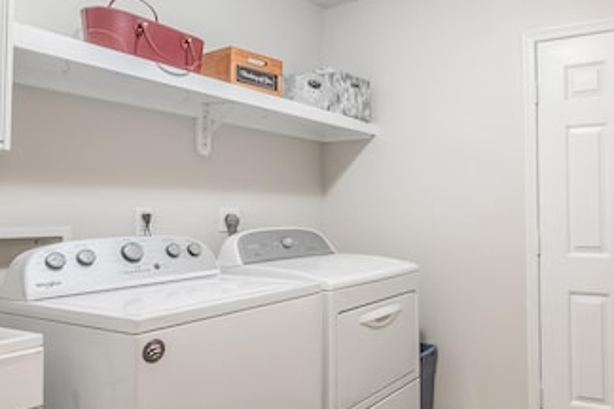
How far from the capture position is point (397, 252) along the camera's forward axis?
2.75 m

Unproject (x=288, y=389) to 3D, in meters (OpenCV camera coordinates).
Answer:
(-0.04, 0.61, 1.67)

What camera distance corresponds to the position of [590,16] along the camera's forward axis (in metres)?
2.11

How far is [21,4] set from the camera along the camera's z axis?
6.20 ft

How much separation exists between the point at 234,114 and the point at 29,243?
36.3 inches

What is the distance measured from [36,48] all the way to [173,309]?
824 mm

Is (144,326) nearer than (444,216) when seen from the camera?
Yes

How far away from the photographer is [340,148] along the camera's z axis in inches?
119

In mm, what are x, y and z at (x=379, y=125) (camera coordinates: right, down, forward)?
(446, -458, 2835)

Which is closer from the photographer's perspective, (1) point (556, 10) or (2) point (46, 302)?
(2) point (46, 302)

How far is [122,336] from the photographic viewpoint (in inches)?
52.5

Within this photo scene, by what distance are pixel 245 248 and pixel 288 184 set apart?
26.4 inches

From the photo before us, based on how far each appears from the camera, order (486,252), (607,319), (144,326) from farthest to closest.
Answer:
(486,252) > (607,319) > (144,326)

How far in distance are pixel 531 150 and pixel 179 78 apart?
62.9 inches

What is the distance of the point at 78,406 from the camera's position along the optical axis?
144 cm

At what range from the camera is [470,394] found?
247 cm

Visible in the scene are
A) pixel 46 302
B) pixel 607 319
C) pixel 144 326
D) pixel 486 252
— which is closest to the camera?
pixel 144 326

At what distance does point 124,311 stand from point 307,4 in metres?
2.25

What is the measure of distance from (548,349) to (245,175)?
175cm

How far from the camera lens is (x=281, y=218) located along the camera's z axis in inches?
111

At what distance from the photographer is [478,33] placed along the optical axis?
2462 millimetres

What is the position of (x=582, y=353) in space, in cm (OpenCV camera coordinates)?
(132, 72, 212)

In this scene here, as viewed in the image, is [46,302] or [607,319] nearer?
[46,302]
